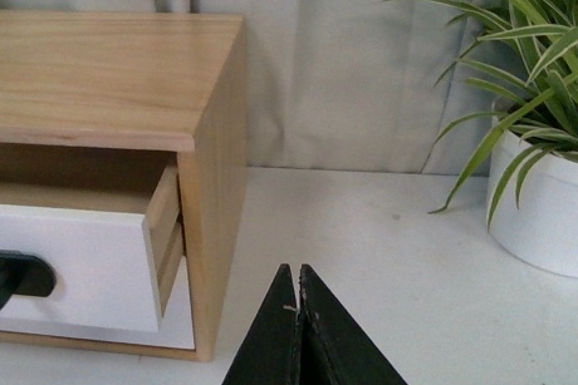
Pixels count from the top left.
| the drawer at pixel (79, 247) side-to-side offset (centimeters; use signs: + is right) | -9.0 |
| the drawer at pixel (79, 247) camera depth (centimeters) | 25.2 |
